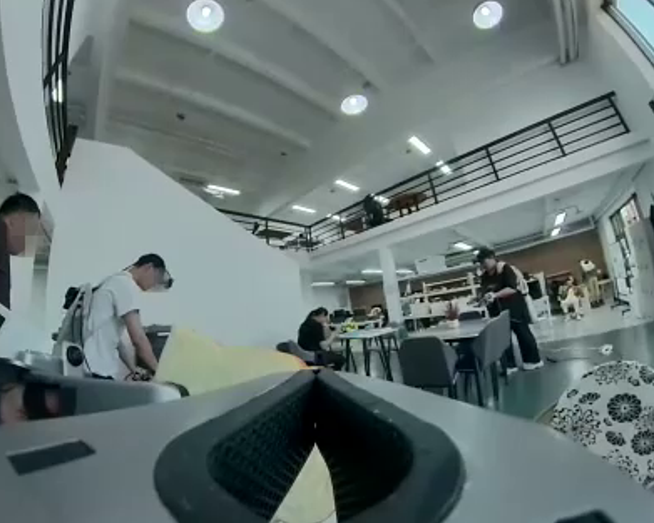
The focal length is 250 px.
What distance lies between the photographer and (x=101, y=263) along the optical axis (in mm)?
2143

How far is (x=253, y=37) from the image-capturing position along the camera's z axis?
3.301 m

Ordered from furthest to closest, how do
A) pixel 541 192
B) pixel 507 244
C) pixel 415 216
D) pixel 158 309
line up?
pixel 507 244 → pixel 415 216 → pixel 541 192 → pixel 158 309

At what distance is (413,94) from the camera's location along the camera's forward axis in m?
4.413

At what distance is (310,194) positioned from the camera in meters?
6.511

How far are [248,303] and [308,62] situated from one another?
452.0 cm

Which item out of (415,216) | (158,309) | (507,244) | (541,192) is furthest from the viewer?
(507,244)

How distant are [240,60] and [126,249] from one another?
381.7 centimetres

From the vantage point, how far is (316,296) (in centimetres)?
656.6

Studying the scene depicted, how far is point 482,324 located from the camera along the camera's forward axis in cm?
215.3

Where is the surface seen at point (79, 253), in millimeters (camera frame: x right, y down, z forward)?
(-2571, -54, 1962)

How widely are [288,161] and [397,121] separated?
10.282 feet

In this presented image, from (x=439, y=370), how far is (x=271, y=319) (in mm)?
2829

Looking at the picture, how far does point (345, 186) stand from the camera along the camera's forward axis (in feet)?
20.101

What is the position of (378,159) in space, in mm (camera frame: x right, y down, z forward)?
(1202, -2324, 5455)

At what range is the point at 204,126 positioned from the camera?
488.3 cm

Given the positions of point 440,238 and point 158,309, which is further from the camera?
point 440,238

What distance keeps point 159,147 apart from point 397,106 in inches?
220.45

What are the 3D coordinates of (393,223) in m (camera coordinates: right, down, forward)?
(1.342, -0.763, 4.933)

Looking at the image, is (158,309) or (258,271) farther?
(258,271)

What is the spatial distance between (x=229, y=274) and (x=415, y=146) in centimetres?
441.5

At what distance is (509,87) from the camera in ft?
11.206

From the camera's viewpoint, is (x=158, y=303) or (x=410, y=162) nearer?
(x=158, y=303)
